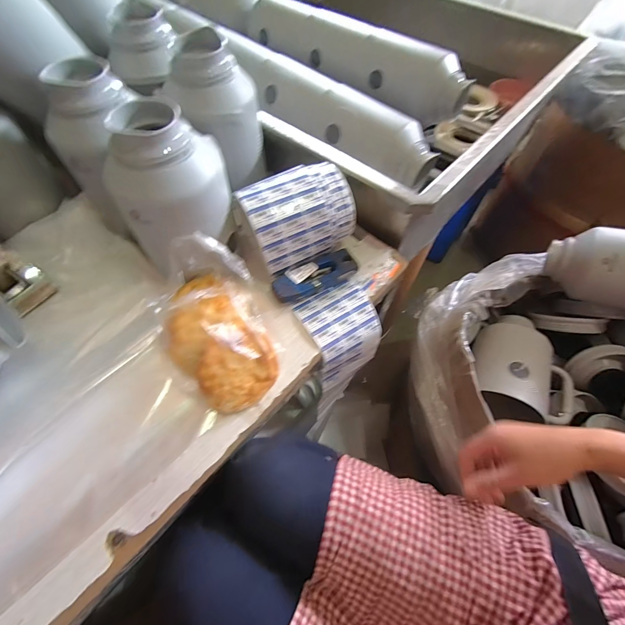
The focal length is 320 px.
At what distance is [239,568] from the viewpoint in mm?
334

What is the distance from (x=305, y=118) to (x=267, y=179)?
0.733 feet

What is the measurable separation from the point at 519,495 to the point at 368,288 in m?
0.37

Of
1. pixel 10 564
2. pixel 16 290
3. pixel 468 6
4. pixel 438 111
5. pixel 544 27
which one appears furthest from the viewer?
pixel 468 6

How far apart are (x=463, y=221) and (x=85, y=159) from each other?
141.1cm

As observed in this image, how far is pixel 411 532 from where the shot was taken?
0.34 metres

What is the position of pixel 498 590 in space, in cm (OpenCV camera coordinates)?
(18.5, 27.7, 31.7)

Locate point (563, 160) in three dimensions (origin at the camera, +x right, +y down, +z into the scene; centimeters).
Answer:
(79.4, -48.0, 100.7)

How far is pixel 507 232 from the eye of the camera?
4.315 ft

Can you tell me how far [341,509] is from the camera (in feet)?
1.10

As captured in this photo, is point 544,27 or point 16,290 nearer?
point 16,290

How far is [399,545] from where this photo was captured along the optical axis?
327 millimetres

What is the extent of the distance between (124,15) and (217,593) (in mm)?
742

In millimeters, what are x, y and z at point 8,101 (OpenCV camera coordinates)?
(-382, -264, 399)

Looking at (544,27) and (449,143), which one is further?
(544,27)

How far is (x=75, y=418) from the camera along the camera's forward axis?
354mm

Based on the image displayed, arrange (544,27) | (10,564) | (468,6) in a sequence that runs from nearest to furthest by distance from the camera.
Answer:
(10,564) < (544,27) < (468,6)

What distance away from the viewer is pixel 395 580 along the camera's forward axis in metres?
0.32

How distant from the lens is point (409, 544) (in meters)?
0.33

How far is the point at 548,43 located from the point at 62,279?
1.25m

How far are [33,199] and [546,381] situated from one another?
86.6cm

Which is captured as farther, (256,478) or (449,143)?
(449,143)

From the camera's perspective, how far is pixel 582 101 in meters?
0.91
